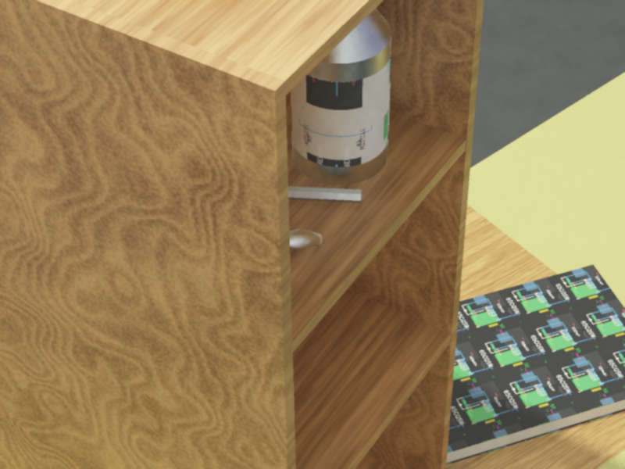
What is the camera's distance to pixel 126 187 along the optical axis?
84.8cm

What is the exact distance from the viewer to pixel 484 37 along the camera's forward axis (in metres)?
2.875

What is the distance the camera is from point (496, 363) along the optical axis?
52.99 inches

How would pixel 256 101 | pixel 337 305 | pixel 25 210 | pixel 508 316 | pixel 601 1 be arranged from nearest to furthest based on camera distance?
pixel 256 101 → pixel 25 210 → pixel 337 305 → pixel 508 316 → pixel 601 1

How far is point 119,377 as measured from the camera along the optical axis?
978mm

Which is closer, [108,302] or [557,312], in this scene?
[108,302]

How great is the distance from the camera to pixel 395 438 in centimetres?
124.6

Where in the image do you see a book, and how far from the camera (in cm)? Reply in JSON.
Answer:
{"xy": [536, 361], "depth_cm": 134.7}

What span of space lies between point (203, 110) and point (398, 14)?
237mm

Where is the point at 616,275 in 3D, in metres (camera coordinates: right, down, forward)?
(0.292, 0.039, 1.450)

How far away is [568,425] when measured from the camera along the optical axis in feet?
4.307

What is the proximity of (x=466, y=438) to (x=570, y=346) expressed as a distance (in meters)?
0.146

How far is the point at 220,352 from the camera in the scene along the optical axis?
0.896 meters

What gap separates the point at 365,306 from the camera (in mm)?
1148

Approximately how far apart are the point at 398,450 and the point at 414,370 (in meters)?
0.174

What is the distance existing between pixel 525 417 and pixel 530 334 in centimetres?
9.8

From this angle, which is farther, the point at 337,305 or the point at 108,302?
the point at 337,305

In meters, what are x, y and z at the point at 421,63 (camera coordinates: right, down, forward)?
(0.071, -0.111, 0.980)
